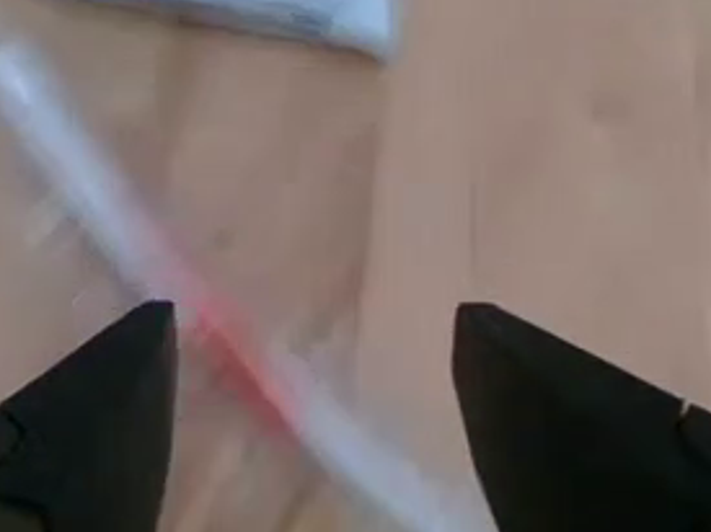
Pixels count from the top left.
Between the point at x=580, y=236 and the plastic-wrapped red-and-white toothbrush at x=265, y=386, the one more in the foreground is the plastic-wrapped red-and-white toothbrush at x=265, y=386.
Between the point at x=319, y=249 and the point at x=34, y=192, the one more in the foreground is the point at x=34, y=192.
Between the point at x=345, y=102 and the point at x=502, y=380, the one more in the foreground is the point at x=502, y=380.
